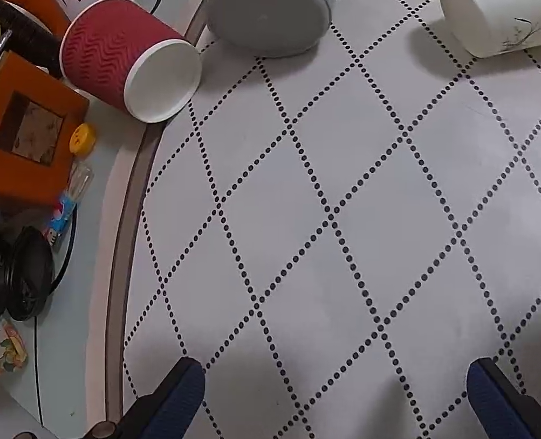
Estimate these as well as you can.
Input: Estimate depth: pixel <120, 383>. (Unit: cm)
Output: about 20.4 cm
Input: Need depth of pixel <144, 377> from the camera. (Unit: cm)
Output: about 19.7 cm
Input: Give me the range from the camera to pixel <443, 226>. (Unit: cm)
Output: about 15.3 cm
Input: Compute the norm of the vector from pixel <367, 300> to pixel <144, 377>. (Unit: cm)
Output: about 15.7 cm
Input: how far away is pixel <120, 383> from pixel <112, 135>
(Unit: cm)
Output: about 20.1 cm
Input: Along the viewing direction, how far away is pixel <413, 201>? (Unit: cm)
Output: about 16.1 cm
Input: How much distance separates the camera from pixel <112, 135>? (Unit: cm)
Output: about 26.4 cm
